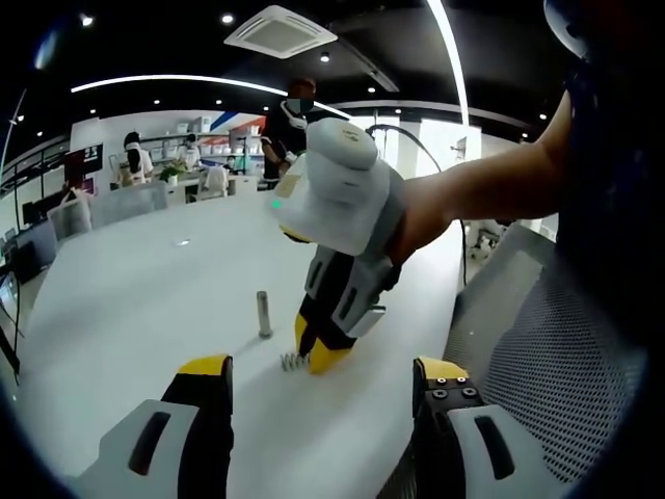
Input: Does pixel <375, 171> fall at a range of less than 80mm from the camera?
A: No
B: Yes
Output: A: No
Input: If I'm looking through this camera, how far away is the spring at <292, 360>?
A: 210mm
B: 138mm
Output: A: 210mm
Input: Depth to pixel <440, 220>, please.
A: 56mm
B: 94mm
C: 267mm
D: 159mm
Output: D: 159mm
Input: How much distance separates the camera from pixel <158, 239>?
A: 903mm
B: 274mm
C: 498mm
Output: C: 498mm
